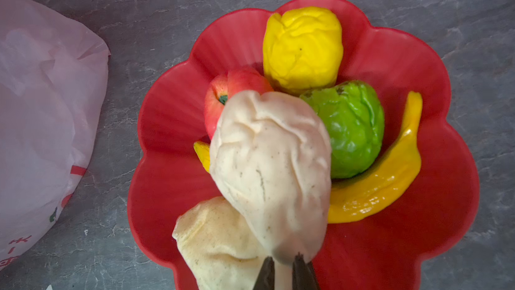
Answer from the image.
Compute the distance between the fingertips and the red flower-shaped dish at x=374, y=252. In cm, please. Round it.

9

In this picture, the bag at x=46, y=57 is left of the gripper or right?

left

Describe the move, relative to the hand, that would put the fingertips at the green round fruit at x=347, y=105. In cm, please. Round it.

right 4, up 5 and forward 7

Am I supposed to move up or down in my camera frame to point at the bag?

up

